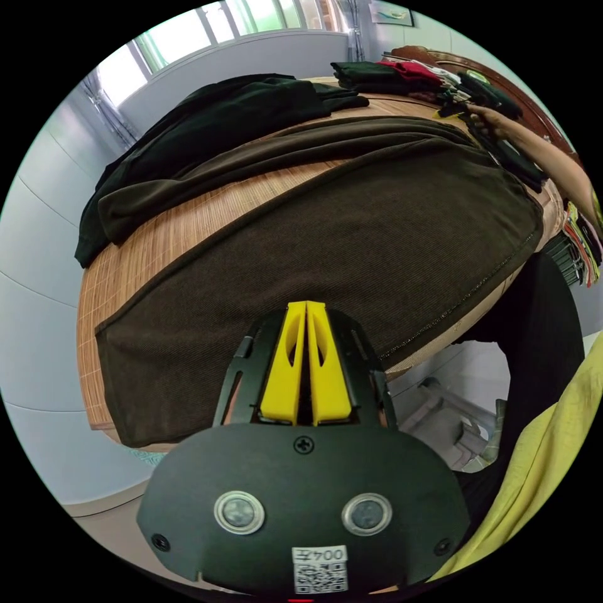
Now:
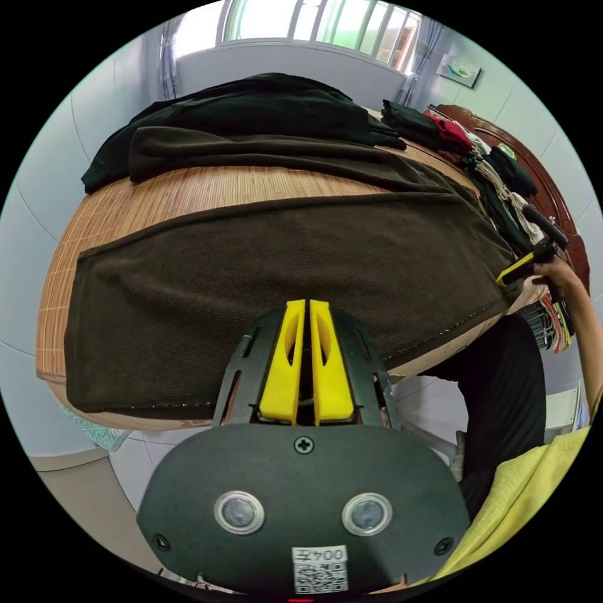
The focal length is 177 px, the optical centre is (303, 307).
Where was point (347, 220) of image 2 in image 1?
[302, 218]
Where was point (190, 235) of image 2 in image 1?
[167, 289]
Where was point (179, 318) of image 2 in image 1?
[175, 366]
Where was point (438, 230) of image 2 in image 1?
[421, 186]
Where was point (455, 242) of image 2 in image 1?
[446, 193]
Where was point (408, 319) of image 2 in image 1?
[391, 314]
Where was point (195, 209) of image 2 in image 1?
[168, 259]
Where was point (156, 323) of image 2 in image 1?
[161, 373]
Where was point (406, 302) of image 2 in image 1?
[385, 294]
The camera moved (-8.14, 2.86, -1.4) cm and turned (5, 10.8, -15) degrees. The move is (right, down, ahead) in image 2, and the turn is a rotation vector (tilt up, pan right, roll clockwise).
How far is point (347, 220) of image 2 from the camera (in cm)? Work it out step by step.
In image 1: (302, 218)
Lens distortion: too large to triangulate
Depth by eye ≈ 24.8 cm
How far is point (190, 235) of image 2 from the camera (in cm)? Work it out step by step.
In image 1: (167, 289)
Lens distortion: too large to triangulate
Depth by eye ≈ 19.7 cm
